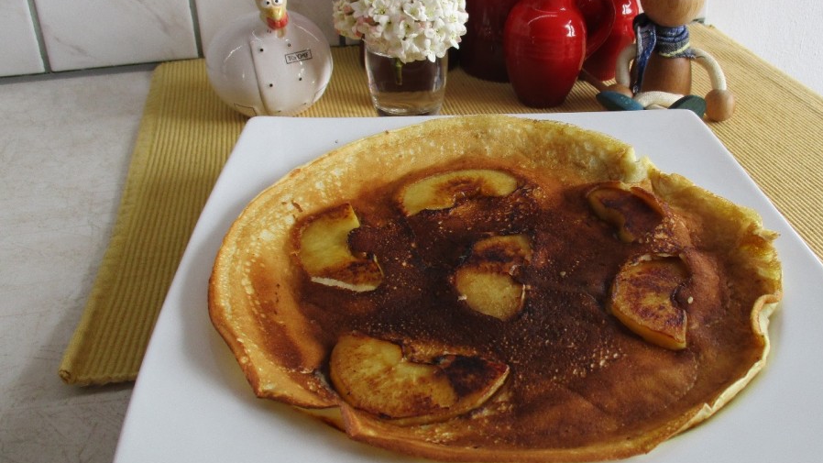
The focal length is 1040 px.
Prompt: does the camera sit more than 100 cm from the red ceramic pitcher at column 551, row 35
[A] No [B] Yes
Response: A

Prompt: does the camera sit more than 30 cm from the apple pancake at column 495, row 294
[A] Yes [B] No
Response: A

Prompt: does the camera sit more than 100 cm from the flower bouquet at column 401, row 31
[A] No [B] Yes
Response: A

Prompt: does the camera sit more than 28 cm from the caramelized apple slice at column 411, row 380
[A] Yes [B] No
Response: A

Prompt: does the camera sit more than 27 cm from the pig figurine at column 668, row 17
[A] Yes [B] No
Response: A

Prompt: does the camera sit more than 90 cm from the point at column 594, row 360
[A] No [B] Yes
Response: A

